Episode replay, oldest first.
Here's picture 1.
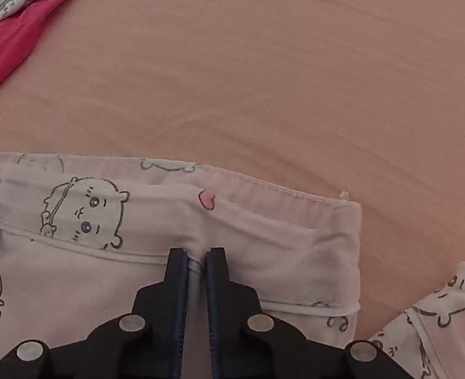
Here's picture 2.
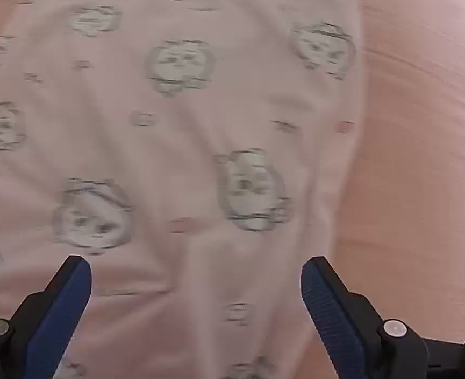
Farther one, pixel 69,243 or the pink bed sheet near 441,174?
the pink bed sheet near 441,174
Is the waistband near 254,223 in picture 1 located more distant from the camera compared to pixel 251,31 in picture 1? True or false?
false
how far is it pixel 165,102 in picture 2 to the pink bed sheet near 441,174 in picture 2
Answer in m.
about 0.201 m
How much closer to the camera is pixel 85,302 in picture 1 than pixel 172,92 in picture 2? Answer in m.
0.089 m
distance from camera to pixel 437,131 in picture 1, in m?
about 0.142 m
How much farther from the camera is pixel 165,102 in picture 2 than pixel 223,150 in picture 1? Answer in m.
0.054 m
